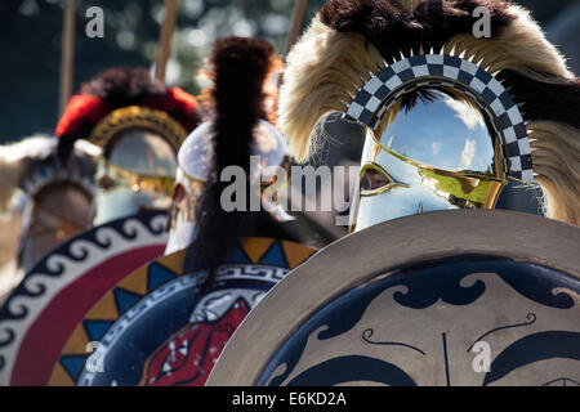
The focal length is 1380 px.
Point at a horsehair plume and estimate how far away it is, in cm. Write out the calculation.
Location: (231, 140)
Opposite edges: (210, 269), (246, 40)
Apparent size = sqrt((246 - 210)^2 + (269 - 40)^2) = 232 px
Real size: about 52.0 cm
Distance from the camera = focal length * real size / apparent size = 1380 * 52.0 / 232 = 309.3 cm
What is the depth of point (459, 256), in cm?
212.1
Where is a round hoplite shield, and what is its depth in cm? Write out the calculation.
Location: (172, 318)
Opposite edges: (50, 383), (311, 249)
Apparent size = sqrt((311 - 50)^2 + (383 - 249)^2) = 293 px
Real size: about 61.1 cm
Distance from the camera = focal length * real size / apparent size = 1380 * 61.1 / 293 = 287.8 cm
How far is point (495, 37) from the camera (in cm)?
246.9
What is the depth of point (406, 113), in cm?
241.7
